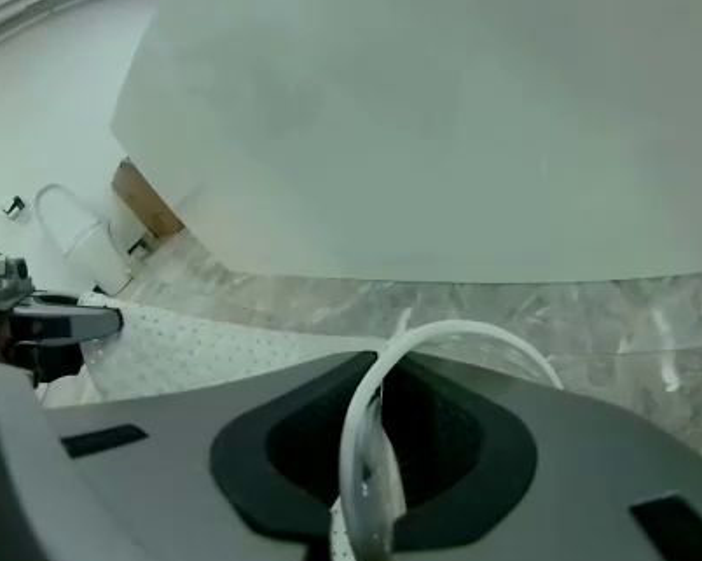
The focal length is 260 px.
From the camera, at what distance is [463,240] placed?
33.9 cm

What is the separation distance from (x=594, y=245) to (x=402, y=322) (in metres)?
0.30

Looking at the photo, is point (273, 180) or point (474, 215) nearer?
point (474, 215)

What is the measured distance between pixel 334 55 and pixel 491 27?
0.15 metres

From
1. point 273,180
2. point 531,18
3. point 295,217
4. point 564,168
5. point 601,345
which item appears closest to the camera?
point 531,18

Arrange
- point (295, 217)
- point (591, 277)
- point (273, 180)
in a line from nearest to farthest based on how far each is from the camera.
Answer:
point (591, 277) < point (273, 180) < point (295, 217)

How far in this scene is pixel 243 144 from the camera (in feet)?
1.19

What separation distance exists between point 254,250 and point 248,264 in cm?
10.7

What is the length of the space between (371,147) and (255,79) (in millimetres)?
174

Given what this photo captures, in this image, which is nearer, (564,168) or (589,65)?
(589,65)

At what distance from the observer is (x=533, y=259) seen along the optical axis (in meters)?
0.31

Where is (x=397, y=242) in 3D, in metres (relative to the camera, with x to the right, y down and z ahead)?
(0.071, -0.058, 0.401)

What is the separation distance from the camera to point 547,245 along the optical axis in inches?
11.14

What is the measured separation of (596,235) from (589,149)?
11.8cm

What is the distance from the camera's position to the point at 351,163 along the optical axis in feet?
1.03

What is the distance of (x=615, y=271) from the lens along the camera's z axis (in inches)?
10.22

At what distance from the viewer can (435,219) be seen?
0.33 m

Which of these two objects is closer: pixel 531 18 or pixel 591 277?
pixel 531 18

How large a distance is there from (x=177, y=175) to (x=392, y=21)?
0.59 metres

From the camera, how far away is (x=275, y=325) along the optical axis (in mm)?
572

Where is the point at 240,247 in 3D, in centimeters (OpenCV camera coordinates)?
(-29.4, -7.9, 67.6)

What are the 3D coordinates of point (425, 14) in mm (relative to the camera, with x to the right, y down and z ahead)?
(59, -218, 144)

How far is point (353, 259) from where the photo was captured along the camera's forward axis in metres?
0.49
